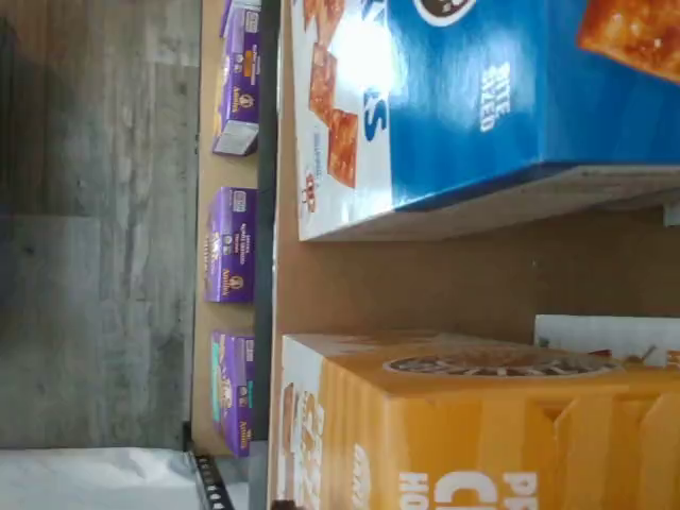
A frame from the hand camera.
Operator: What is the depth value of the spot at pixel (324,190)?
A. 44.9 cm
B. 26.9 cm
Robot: B
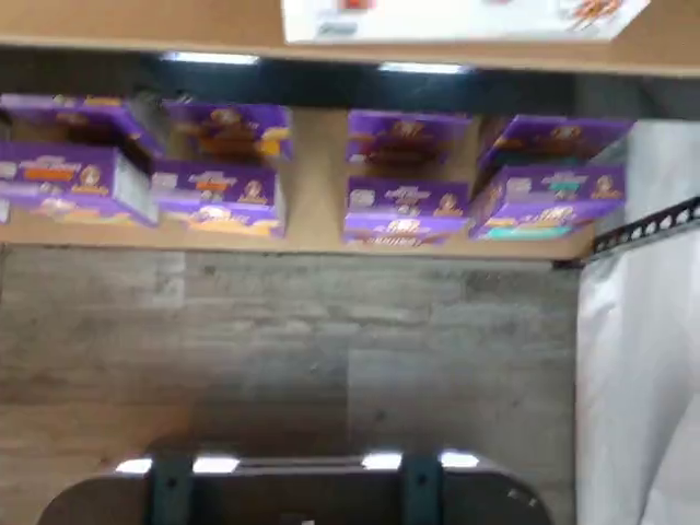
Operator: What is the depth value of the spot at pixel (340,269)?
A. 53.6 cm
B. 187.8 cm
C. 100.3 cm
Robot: C
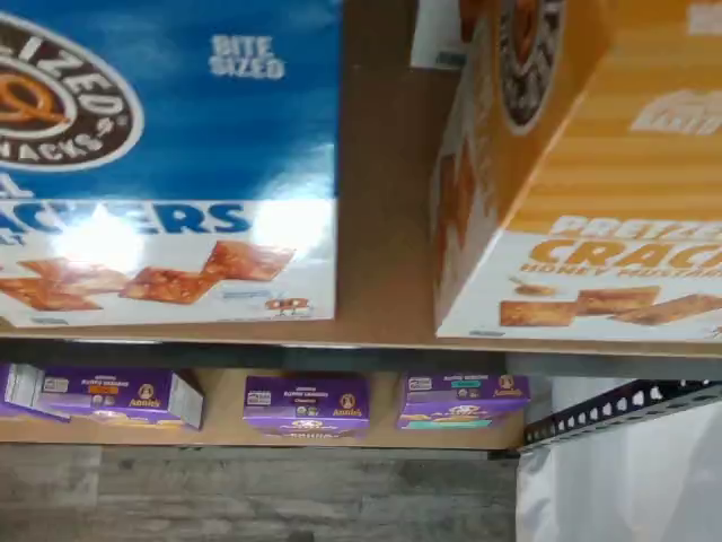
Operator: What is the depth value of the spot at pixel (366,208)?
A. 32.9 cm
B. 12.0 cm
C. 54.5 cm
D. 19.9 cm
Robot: A
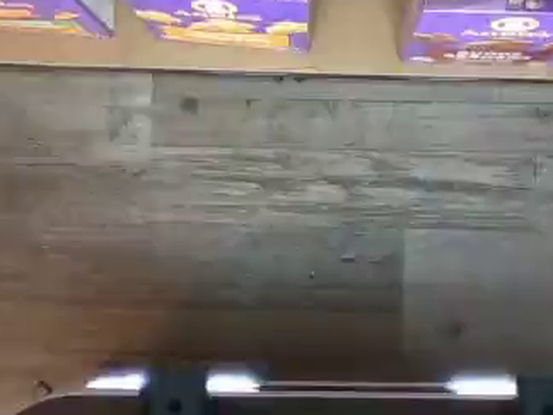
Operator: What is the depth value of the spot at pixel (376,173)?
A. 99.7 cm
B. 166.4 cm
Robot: A
